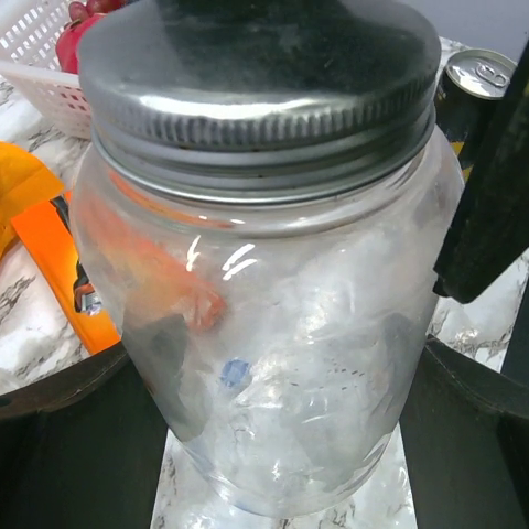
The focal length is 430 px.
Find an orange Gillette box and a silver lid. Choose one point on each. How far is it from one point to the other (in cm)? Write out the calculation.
Orange Gillette box: at (41, 230), depth ≈ 36.1 cm
Silver lid: at (247, 98), depth ≈ 4.9 cm
Gap in the image plane ≈ 21.6 cm
Depth gap = 36.1 − 4.9 = 31.2 cm
Total distance = √(gap in the image plane² + depth gap²) = √(21.6² + 31.2²) = 37.9 cm
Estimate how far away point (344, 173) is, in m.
0.06
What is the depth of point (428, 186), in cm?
6.8
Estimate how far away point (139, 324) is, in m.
0.07
